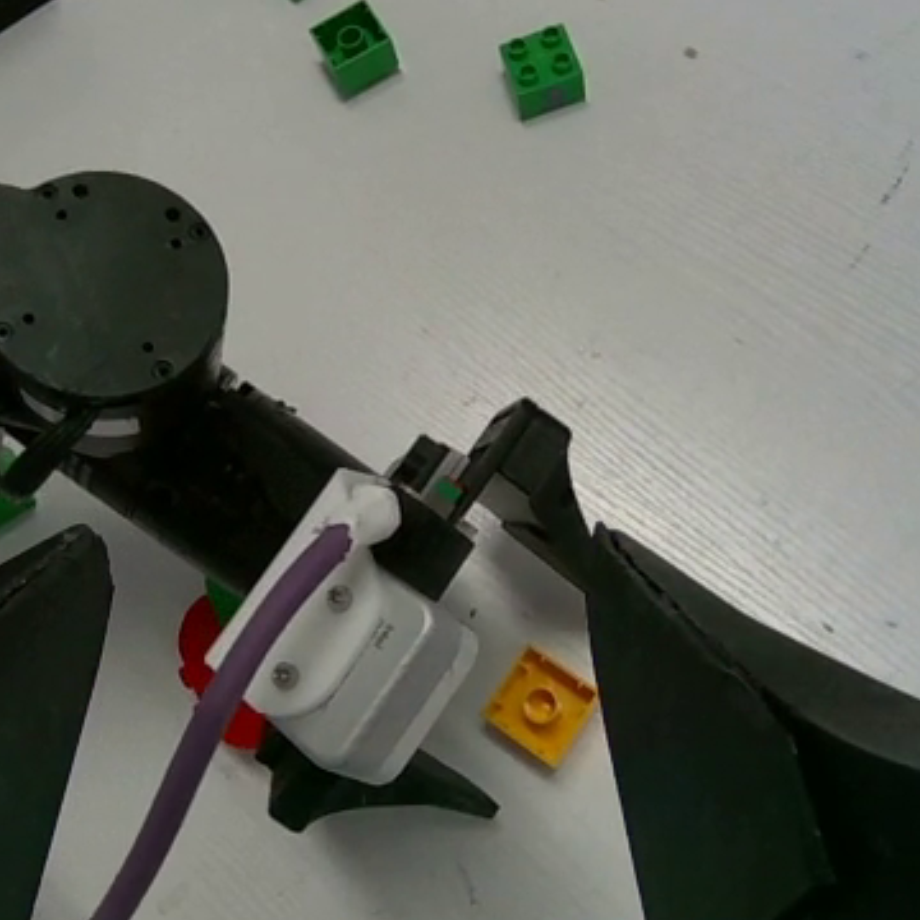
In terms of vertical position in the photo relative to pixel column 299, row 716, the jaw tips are further up.
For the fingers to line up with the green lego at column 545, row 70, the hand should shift 8 centimetres right.
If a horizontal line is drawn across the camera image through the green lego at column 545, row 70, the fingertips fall below it.
